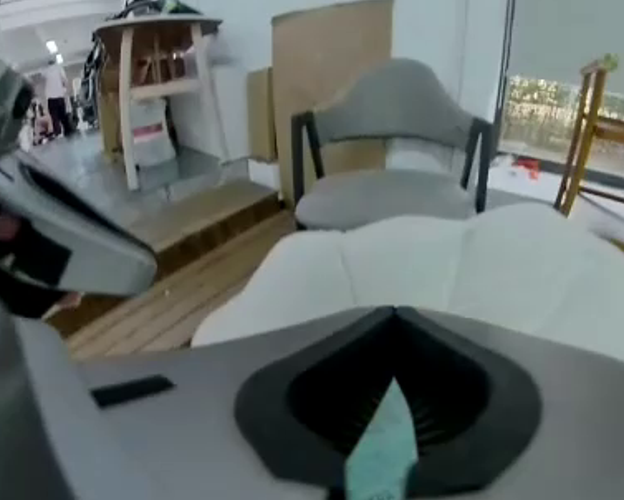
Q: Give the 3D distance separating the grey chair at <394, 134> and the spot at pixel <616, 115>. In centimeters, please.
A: 84.7 centimetres
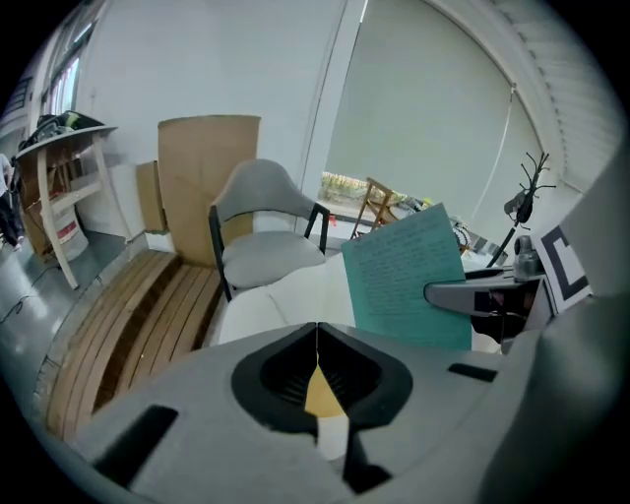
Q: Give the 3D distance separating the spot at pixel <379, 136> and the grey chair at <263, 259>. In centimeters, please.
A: 105.1 centimetres
